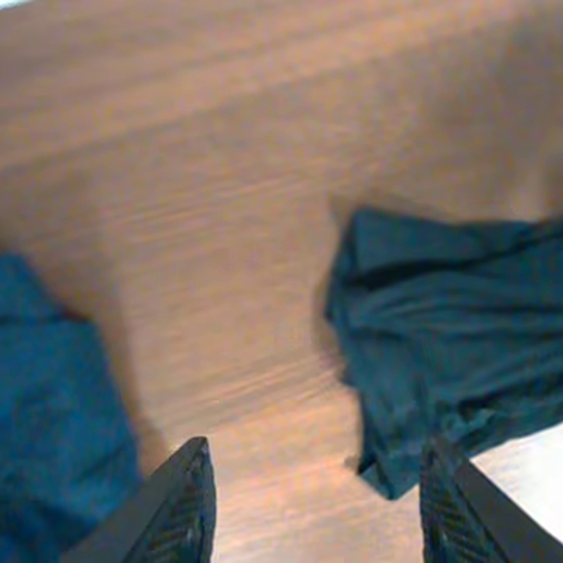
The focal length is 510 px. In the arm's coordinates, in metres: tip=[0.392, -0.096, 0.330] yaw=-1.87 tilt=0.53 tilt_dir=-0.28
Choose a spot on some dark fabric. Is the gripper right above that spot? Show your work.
Dark fabric: pixel (509, 329)
Going straight down, the gripper lands at: (322, 351)
Offset right in the picture ≈ 0.158 m
Offset up in the picture ≈ 0.021 m
Picture right, in the arm's axes = (cos(yaw), sin(yaw)) = (cos(-1.87), sin(-1.87)) = (-0.295, -0.956)
Picture up, in the arm's axes = (-sin(yaw), cos(yaw)) = (0.956, -0.295)
Move = offset right × picture right + offset up × picture up = 0.158 × (-0.295, -0.956) + 0.021 × (0.956, -0.295) = (-0.027, -0.157) m
Goal = tip + move = (0.392, -0.096) + (-0.027, -0.157) = (0.365, -0.253) m
Length of the move = √((-0.027)² + (-0.157)²) = 0.159 m
Lined up (within 0.02 m)? 0.159 ≥ 0.02, so no
